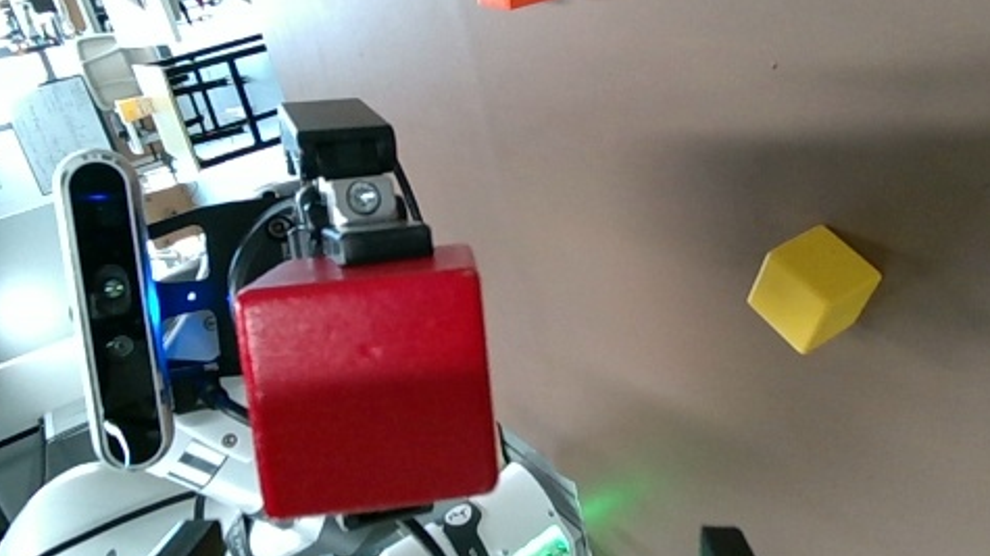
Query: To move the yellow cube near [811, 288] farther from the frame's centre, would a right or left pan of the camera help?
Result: left
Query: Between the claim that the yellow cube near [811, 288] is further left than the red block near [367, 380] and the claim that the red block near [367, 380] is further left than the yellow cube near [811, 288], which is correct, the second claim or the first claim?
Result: the second claim
